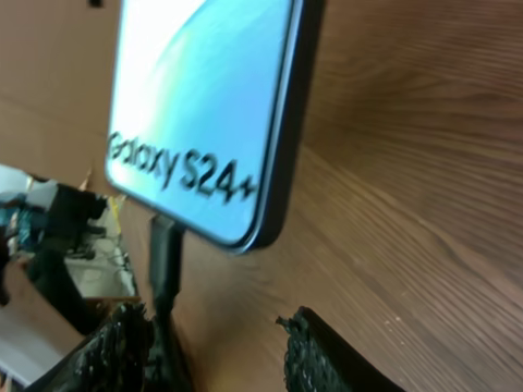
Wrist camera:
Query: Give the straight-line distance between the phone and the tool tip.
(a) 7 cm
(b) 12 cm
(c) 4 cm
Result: a
